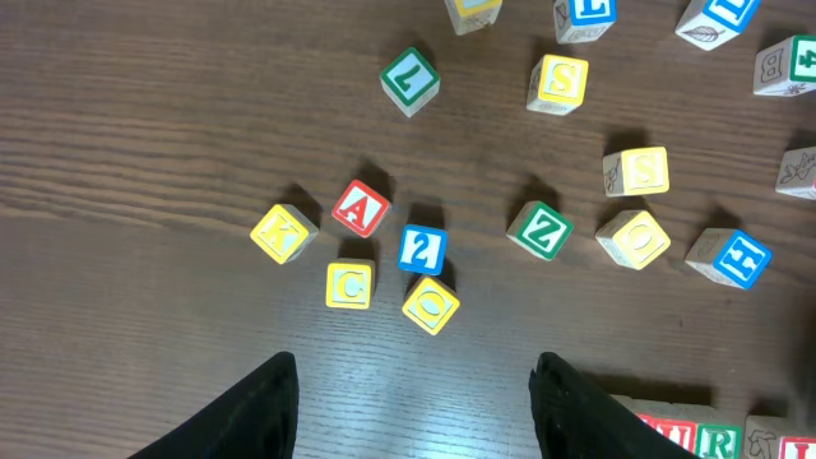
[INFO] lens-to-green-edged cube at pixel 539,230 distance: 28 cm
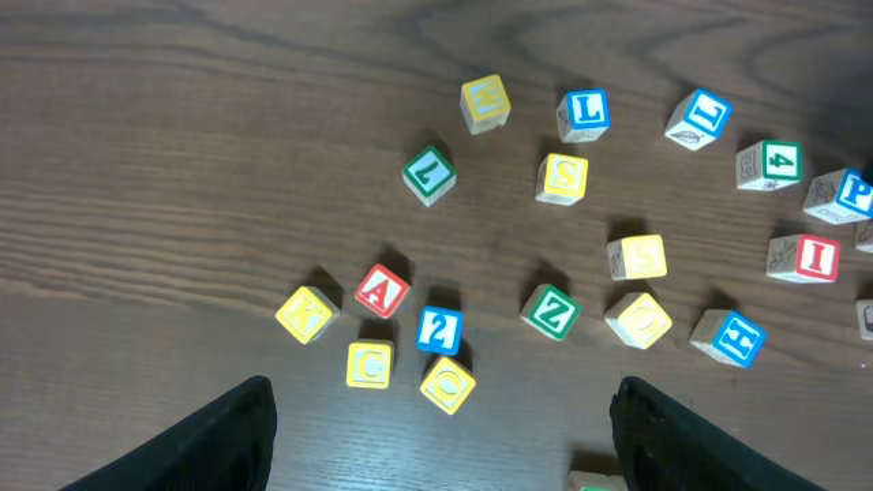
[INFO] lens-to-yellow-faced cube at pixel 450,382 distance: 31 cm
